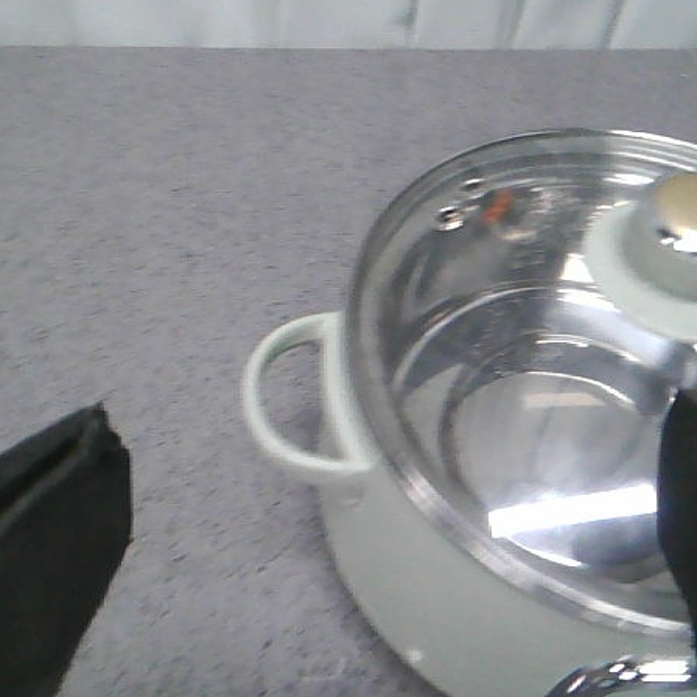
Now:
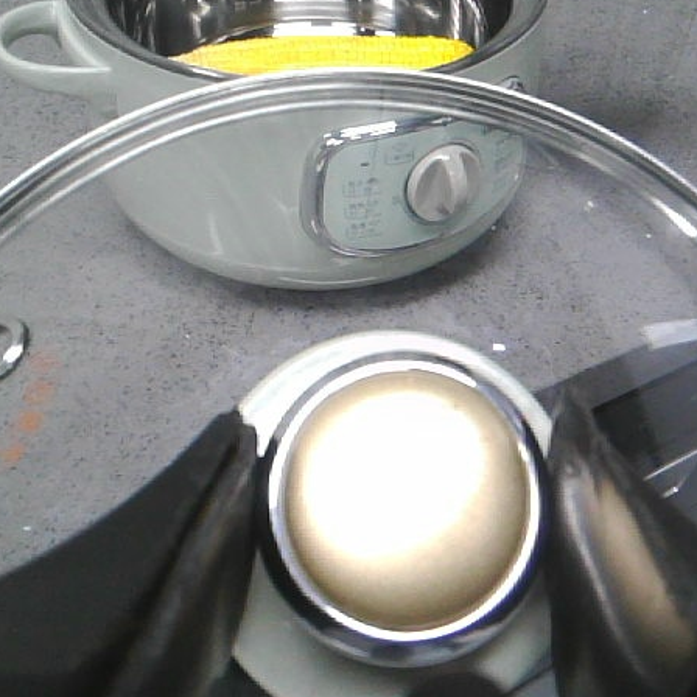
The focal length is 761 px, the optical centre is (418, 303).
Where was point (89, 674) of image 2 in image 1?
on the gripper
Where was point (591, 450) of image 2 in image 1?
on the gripper
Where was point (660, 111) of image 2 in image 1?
out of view
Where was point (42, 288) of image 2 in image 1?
[225, 590]
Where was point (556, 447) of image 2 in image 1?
on the gripper
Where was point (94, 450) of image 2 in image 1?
out of view
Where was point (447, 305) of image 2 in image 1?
out of view
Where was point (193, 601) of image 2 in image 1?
on the gripper
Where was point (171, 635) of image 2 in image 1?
on the gripper
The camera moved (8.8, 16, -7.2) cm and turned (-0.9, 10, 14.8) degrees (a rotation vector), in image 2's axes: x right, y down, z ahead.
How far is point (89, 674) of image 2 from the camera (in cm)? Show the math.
Match in image 1: it moves with the camera, so can't triangulate
Depth ≈ 6.2 cm
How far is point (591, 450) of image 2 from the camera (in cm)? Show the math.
Match in image 1: it moves with the camera, so can't triangulate
Depth ≈ 10.5 cm
